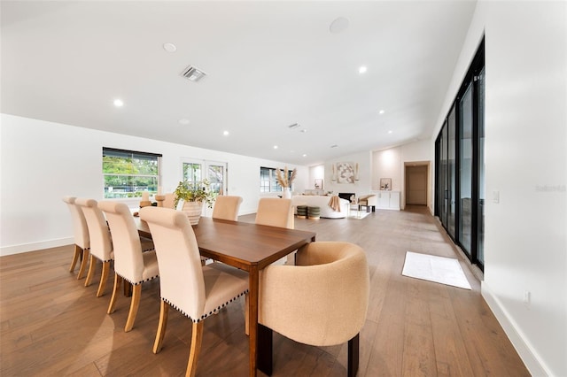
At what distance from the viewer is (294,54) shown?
2.59 meters

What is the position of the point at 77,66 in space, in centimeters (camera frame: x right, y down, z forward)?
(-246, -146, 239)

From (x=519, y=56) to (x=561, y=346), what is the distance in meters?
1.69

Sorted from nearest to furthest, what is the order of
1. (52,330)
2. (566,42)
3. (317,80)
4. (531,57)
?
(566,42)
(531,57)
(52,330)
(317,80)

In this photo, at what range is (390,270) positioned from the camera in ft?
8.69

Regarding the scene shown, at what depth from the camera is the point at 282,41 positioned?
234cm

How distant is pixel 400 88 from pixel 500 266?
11.6 feet

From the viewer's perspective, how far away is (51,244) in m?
3.58

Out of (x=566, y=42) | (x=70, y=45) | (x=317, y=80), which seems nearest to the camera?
(x=566, y=42)

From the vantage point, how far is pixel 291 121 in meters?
4.99

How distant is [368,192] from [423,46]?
7.37 m

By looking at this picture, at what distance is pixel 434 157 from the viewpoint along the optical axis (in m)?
6.60

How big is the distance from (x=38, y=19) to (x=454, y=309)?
4591 mm

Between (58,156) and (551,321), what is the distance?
6121 millimetres

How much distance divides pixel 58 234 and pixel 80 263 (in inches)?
50.8

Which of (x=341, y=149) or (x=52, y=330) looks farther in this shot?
(x=341, y=149)

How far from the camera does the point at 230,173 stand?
691cm

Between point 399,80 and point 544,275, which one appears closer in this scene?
point 544,275

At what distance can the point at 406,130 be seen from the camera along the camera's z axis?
693 cm

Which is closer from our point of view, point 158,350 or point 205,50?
point 158,350

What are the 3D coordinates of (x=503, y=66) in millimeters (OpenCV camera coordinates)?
(1708, -945, 1553)

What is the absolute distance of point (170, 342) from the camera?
57.7 inches

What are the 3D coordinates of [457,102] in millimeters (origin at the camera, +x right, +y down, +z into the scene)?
(2931, -1454, 3369)
